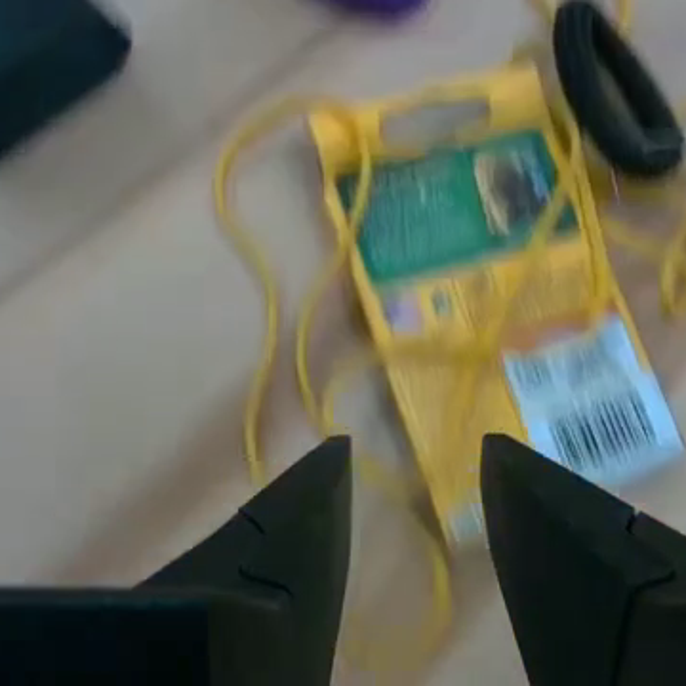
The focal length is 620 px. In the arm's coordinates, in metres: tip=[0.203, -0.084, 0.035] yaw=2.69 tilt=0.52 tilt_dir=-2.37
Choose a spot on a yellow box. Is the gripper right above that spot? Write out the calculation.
Yellow box: pixel (484, 284)
Where the gripper would land: (368, 449)
Offset right in the picture ≈ 0.028 m
Offset up in the picture ≈ 0.043 m
Picture right, in the arm's axes = (cos(yaw), sin(yaw)) = (cos(2.69), sin(2.69)) = (-0.900, 0.436)
Picture up, in the arm's axes = (-sin(yaw), cos(yaw)) = (-0.436, -0.900)
Move = offset right * picture right + offset up * picture up = 0.028 * (-0.900, 0.436) + 0.043 * (-0.436, -0.900) = (-0.044, -0.026) m
Target = tip + move = (0.203, -0.084) + (-0.044, -0.026) = (0.159, -0.110) m
Distance to move = sqrt((-0.044)^2 + (-0.026)^2) = 0.051 m
Lined up (within 0.02 m)? 0.051 >= 0.02, so no
